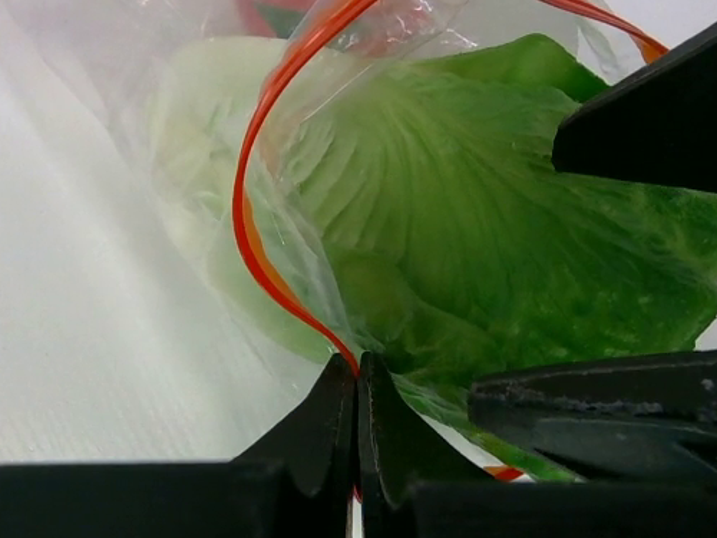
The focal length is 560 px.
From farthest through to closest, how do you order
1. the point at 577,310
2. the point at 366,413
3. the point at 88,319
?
the point at 88,319 → the point at 577,310 → the point at 366,413

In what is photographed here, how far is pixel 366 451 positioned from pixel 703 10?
297 mm

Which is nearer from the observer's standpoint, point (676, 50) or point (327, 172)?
point (676, 50)

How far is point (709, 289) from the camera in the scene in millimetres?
125

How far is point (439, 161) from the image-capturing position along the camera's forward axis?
134mm

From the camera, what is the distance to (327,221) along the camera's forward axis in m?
0.133

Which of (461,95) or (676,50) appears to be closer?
(676,50)

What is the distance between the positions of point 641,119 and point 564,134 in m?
0.015

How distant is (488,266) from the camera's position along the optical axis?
127 mm

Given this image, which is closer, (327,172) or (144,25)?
(327,172)

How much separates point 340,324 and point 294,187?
3.5 cm

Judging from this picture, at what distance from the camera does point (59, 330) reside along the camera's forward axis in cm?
22.2

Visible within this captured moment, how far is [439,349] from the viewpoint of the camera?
126 mm

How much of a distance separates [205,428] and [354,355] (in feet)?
0.369

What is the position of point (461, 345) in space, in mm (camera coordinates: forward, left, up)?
(125, -23, -17)

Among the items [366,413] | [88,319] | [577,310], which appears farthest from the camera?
[88,319]

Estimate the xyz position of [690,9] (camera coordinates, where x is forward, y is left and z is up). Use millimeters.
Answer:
(277, -161, 126)

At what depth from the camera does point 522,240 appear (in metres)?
0.128

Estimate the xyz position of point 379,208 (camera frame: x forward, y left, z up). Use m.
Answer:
(0.133, -0.005, 0.014)

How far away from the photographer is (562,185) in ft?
0.431

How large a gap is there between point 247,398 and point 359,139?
13.0 cm

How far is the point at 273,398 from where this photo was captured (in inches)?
8.94
